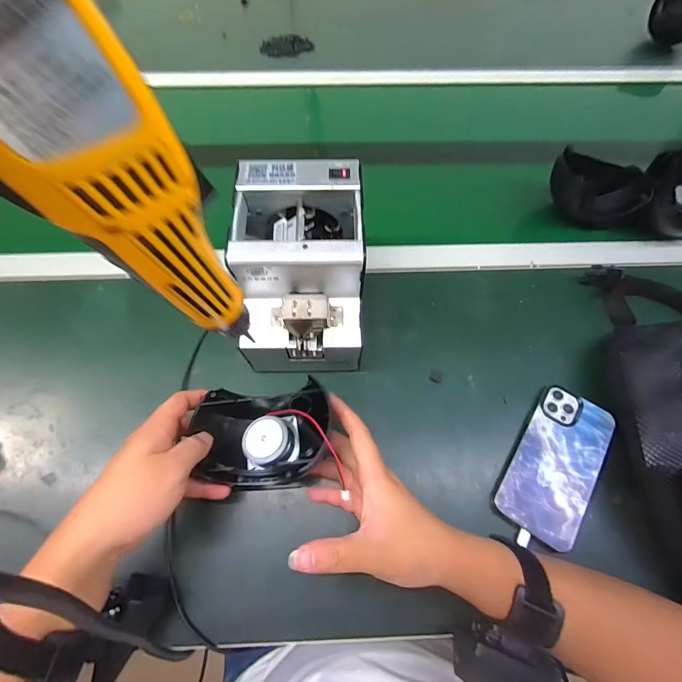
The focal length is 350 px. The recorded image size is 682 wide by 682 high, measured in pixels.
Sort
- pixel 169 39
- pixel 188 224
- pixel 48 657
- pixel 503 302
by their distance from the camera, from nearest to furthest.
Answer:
pixel 188 224 < pixel 48 657 < pixel 503 302 < pixel 169 39

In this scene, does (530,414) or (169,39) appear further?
(169,39)

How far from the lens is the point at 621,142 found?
884 mm

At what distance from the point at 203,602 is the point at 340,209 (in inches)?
15.80

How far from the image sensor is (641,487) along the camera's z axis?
0.341 metres

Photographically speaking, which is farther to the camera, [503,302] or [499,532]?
[503,302]

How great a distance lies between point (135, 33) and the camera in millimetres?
728

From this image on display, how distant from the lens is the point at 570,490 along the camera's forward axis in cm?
35.7

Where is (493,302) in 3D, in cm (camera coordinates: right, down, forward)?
(20.3, -5.1, 46.9)

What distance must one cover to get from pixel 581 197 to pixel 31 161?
575 millimetres

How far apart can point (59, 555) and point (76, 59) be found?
29.5cm

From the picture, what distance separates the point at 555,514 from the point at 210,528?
1.121 feet

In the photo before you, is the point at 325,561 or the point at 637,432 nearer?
the point at 325,561

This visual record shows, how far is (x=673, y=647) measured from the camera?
9.78 inches

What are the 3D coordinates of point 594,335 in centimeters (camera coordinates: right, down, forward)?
(31.4, -0.6, 43.8)

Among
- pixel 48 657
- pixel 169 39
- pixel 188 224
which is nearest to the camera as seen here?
pixel 188 224

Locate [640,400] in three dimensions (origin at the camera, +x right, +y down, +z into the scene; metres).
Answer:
(0.300, 0.060, 0.354)

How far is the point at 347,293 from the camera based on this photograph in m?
0.366

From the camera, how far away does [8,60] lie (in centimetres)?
6.4

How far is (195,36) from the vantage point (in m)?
0.748

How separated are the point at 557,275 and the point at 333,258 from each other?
344 millimetres

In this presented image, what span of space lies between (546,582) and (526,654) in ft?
0.197

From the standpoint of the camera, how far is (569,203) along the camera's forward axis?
49.3 cm
